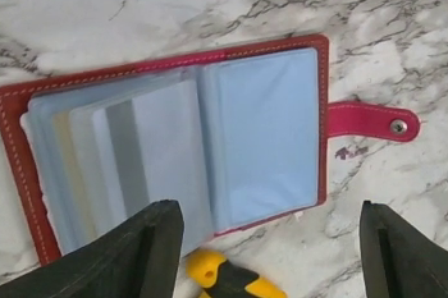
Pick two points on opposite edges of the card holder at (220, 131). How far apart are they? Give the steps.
Actual size ≈ 20.5 cm
Edge pixels: (15, 182), (412, 113)
Size in pixels = √((412 - 15)² + (182 - 113)²) = 403 px
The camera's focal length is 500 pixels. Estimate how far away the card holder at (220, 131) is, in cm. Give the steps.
Depth = focal length × actual size / size in pixels = 500 × 20.5 / 403 = 25.4 cm
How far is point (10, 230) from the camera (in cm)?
22.3
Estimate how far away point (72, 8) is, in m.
0.201
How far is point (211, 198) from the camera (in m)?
0.263
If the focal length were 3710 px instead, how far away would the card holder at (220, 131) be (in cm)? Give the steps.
Depth = focal length × actual size / size in pixels = 3710 × 20.5 / 403 = 188.7 cm
